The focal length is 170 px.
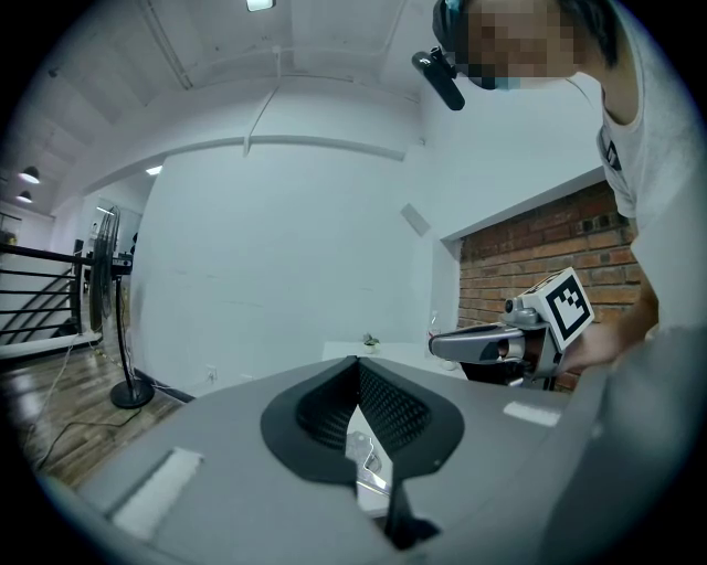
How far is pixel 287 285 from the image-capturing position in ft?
3.137

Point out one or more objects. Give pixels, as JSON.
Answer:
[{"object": "clip", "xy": [370, 458]}]

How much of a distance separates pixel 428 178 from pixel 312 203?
0.819 m

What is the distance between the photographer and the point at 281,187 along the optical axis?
0.977m

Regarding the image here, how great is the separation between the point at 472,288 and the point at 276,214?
49.82 inches

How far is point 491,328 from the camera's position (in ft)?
0.555

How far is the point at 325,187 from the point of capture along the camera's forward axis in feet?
3.369

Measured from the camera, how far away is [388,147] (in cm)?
107.2

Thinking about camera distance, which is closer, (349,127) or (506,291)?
(506,291)

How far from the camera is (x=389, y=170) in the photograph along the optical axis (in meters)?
1.115

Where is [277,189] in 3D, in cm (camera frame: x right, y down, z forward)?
(-52.4, -60.1, 97.3)

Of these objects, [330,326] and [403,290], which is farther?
[403,290]

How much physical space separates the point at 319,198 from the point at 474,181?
0.909 metres

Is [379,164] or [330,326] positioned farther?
[379,164]

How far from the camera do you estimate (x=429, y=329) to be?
69.9 centimetres

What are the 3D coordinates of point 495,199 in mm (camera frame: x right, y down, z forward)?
(606, -349, 559)

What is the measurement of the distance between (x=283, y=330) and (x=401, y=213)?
1.097 m

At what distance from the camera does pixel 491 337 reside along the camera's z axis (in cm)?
14.1
